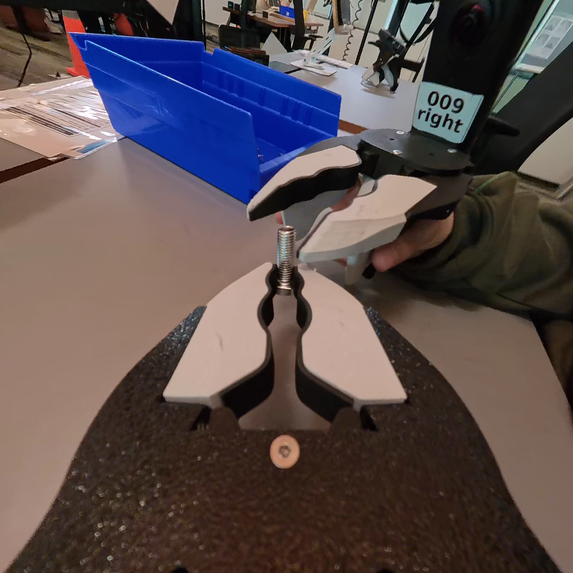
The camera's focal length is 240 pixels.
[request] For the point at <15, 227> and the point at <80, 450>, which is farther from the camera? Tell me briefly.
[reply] It would be the point at <15, 227>.
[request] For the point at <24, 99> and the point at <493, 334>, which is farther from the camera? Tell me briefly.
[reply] It would be the point at <24, 99>.
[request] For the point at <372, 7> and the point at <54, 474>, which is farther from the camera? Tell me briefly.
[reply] It would be the point at <372, 7>.
